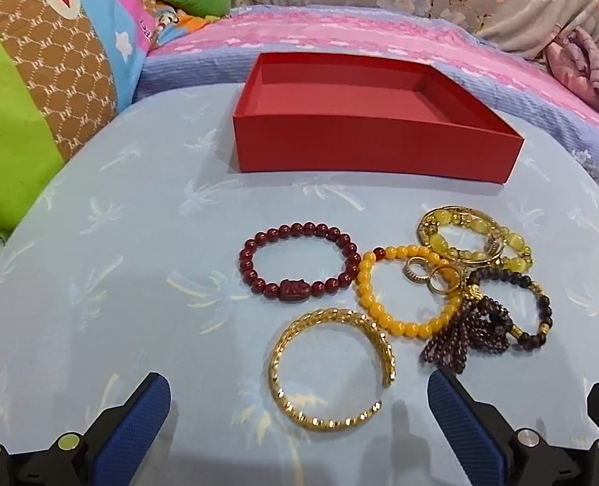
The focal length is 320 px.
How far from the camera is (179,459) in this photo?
105 mm

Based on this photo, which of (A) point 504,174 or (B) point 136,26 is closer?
(A) point 504,174

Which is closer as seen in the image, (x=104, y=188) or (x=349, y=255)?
(x=349, y=255)

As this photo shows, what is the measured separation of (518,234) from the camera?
20.7cm

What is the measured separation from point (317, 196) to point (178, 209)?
0.098 meters

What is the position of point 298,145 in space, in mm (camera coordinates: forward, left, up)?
(231, 1, 72)

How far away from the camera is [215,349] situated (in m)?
0.144

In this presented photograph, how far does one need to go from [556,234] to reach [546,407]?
16.1 centimetres

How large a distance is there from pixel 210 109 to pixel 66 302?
0.900 feet

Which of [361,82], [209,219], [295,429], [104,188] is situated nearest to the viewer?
[295,429]

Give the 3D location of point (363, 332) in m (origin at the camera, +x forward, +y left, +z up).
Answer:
(0.152, -0.032, -0.044)

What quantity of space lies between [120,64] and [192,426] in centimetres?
47.4

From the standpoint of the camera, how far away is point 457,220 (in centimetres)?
20.8

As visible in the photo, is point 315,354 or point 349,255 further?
point 349,255

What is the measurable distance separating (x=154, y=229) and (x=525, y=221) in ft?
0.932

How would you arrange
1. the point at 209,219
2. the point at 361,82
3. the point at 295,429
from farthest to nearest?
the point at 361,82
the point at 209,219
the point at 295,429

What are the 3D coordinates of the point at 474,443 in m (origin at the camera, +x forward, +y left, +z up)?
(0.067, -0.050, -0.054)

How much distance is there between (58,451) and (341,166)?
24.2 cm

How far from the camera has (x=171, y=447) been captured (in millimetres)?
109

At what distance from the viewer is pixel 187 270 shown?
0.177 metres

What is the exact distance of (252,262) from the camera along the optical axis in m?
0.177

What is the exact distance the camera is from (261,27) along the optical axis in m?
0.626

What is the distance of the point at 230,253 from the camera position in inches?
7.37
